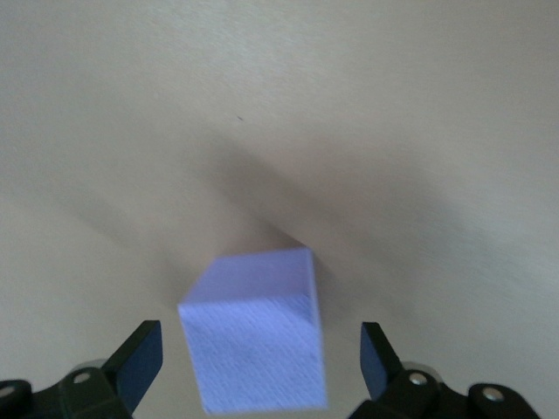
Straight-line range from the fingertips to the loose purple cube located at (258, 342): one centimetre.
